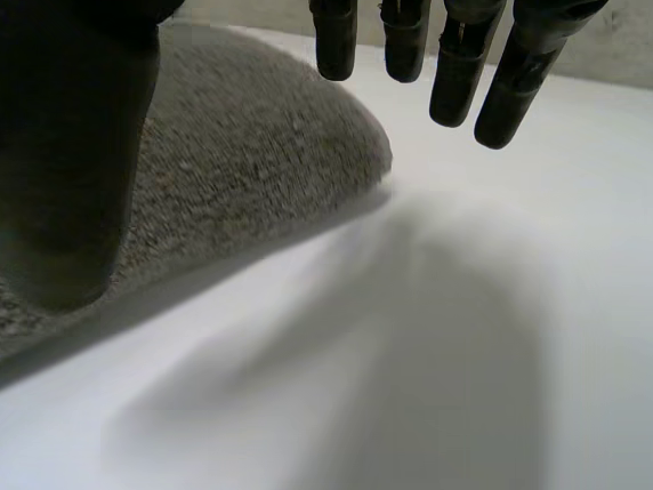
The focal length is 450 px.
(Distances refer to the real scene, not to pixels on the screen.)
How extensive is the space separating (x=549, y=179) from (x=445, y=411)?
200 mm

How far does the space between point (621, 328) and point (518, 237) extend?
2.55 inches

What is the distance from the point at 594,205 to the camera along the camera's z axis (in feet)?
0.856

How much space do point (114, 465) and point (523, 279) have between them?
173 mm

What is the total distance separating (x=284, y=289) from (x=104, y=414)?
8.3 centimetres

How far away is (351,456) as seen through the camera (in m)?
0.138

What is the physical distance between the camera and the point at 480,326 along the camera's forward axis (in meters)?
0.177

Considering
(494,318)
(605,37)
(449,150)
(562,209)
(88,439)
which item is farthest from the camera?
(605,37)

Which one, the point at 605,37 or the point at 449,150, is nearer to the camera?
the point at 449,150

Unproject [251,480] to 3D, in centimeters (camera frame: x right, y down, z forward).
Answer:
(-2.2, 7.0, 13.3)

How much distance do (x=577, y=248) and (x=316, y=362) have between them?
0.143 metres

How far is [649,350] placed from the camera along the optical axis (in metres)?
0.169

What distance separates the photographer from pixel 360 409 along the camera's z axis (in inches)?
5.93

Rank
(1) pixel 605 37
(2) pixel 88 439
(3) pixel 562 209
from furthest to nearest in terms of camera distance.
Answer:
(1) pixel 605 37
(3) pixel 562 209
(2) pixel 88 439

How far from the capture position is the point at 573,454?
0.138 metres

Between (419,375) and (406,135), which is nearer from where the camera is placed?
(419,375)

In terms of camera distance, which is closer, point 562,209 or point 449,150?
point 562,209

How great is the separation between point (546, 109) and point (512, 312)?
358mm

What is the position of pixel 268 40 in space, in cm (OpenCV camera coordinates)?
(-9.5, -33.6, 73.2)

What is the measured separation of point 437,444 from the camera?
0.461 ft

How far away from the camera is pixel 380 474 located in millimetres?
134

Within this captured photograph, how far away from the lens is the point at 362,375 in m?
0.161

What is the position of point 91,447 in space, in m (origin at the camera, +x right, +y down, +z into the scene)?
(-0.074, 0.064, 0.139)
